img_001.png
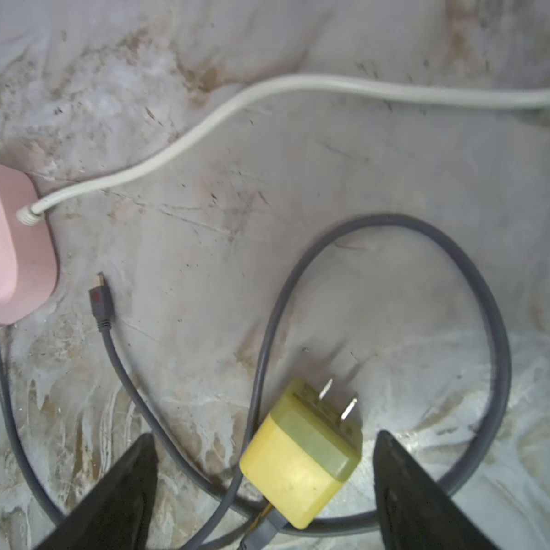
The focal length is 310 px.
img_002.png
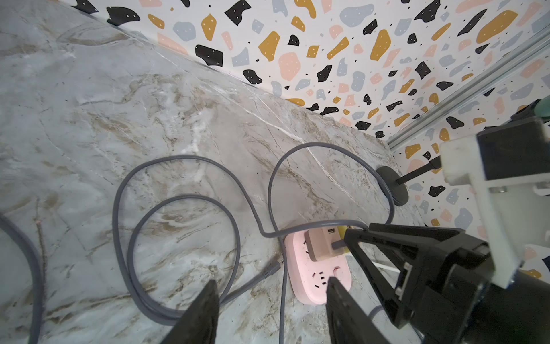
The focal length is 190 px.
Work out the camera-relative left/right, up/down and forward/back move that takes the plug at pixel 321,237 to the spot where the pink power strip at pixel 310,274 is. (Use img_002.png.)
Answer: 1.4 cm to the left; 4.9 cm down; 0.7 cm forward.
